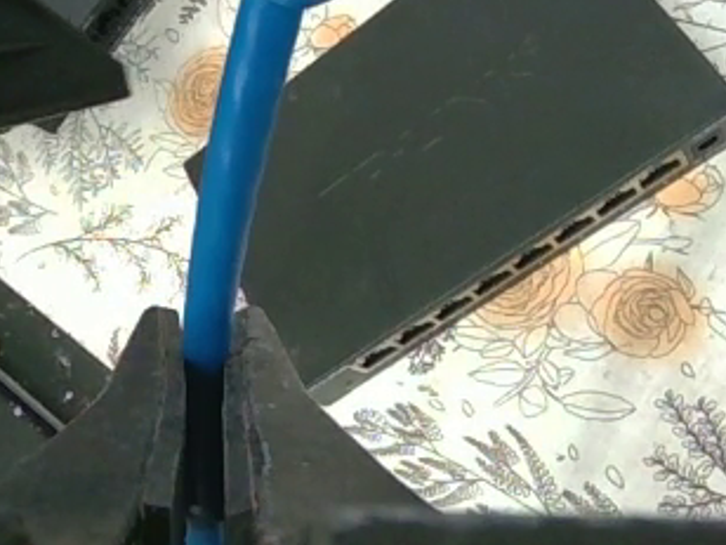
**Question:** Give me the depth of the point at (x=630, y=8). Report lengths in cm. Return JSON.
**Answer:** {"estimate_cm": 31.1}

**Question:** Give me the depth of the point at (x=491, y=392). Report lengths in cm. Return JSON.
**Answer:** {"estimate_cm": 33.0}

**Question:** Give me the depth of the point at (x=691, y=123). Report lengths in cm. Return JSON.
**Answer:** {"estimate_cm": 29.7}

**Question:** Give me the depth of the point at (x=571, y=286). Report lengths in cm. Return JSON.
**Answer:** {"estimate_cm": 32.7}

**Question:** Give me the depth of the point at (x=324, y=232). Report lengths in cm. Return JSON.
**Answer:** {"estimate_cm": 33.7}

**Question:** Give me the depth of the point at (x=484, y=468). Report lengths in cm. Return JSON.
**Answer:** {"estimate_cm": 32.6}

